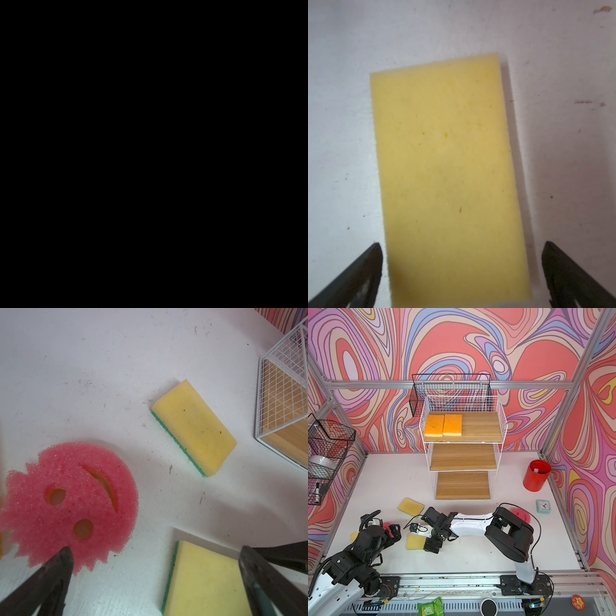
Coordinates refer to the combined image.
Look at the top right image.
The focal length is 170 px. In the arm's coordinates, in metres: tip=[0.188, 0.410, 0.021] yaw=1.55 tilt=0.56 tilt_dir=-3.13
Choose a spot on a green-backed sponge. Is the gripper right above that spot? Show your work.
Green-backed sponge: at (447, 173)
Where the gripper would land: (462, 251)
Gap right in the picture ≈ -0.008 m
Gap up in the picture ≈ 0.040 m
Picture right, in the arm's axes = (cos(yaw), sin(yaw)) = (cos(1.55), sin(1.55)) = (0.021, 1.000)
Picture up, in the arm's axes = (-sin(yaw), cos(yaw)) = (-1.000, 0.021)
Move = gap right * picture right + gap up * picture up = -0.008 * (0.021, 1.000) + 0.040 * (-1.000, 0.021) = (-0.040, -0.007) m
Target = tip + move = (0.188, 0.410) + (-0.040, -0.007) = (0.148, 0.403) m
Length of the move = sqrt((-0.040)^2 + (-0.007)^2) = 0.041 m
Lined up (within 0.02 m)? 0.041 >= 0.02, so no
